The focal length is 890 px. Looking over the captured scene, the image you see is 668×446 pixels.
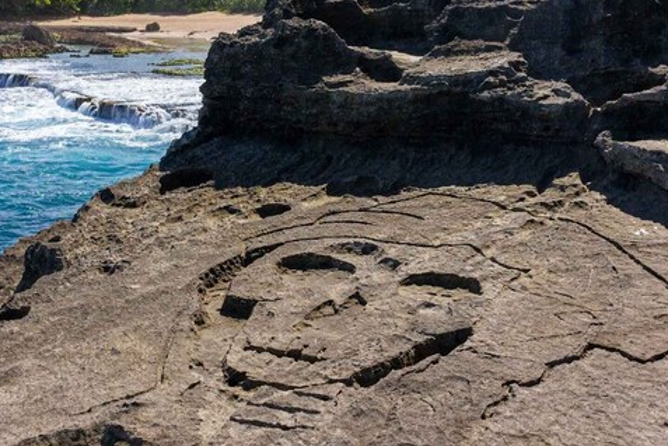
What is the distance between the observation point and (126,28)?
68.2 m

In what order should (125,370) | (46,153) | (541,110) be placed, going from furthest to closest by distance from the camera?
(46,153)
(541,110)
(125,370)

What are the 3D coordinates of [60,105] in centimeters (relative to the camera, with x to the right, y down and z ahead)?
(-1029, -441, 3314)

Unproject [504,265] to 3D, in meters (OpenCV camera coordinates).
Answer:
(1.49, 0.37, 7.83)

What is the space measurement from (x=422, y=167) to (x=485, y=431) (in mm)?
5568

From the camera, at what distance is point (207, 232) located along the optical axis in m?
9.71

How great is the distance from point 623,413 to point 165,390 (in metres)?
3.11

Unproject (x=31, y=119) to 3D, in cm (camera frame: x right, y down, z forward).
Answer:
(-1060, -361, 3082)

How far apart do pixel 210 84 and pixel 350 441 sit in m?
8.66

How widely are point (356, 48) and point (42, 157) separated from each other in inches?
593

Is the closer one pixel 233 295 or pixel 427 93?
pixel 233 295

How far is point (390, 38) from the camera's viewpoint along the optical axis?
14232mm

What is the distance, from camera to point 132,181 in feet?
39.9

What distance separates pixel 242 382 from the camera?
6.46 meters

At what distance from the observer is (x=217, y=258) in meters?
8.72

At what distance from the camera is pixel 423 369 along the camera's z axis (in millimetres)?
6220

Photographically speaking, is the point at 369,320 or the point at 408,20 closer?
the point at 369,320

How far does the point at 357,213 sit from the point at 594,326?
3452 millimetres

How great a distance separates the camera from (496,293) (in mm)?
7304

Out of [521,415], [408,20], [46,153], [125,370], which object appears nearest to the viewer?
[521,415]

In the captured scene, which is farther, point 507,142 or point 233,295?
point 507,142

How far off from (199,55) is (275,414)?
47697 mm

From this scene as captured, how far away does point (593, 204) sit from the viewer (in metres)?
9.00
